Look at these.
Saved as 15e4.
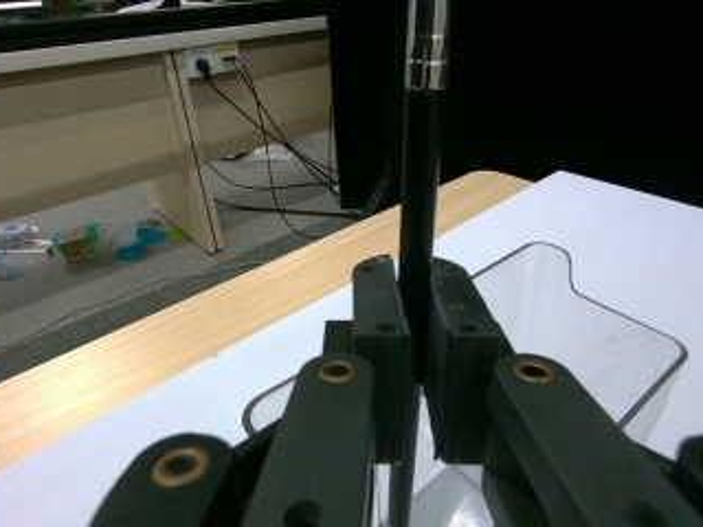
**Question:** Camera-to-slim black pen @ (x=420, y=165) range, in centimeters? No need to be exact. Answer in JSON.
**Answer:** {"estimate_cm": 9}

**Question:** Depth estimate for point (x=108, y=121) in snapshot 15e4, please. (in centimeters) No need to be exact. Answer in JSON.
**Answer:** {"estimate_cm": 115}

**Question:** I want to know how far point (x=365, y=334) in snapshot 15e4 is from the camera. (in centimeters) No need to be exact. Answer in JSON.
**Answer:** {"estimate_cm": 8}

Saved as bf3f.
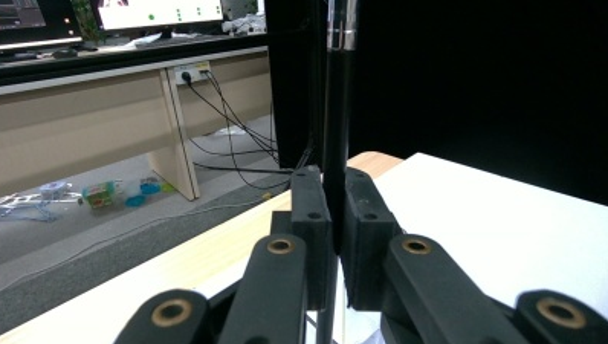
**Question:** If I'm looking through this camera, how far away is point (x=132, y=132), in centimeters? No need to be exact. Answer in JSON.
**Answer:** {"estimate_cm": 124}

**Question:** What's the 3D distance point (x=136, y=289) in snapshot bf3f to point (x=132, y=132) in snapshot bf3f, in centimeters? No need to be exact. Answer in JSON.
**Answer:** {"estimate_cm": 104}

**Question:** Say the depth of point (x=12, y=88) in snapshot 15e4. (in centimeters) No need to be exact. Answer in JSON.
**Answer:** {"estimate_cm": 103}

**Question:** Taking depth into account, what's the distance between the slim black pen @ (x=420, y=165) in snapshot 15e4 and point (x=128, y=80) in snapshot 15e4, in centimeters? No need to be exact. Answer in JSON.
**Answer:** {"estimate_cm": 127}

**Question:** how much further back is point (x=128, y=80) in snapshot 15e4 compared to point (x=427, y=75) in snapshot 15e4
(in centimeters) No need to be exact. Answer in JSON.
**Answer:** {"estimate_cm": 107}

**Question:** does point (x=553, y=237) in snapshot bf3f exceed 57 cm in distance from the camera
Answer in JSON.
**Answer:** {"estimate": false}

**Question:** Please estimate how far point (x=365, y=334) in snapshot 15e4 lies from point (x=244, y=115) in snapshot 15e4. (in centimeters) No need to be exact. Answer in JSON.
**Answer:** {"estimate_cm": 139}

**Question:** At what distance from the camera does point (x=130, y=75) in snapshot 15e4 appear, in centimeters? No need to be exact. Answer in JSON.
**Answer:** {"estimate_cm": 115}

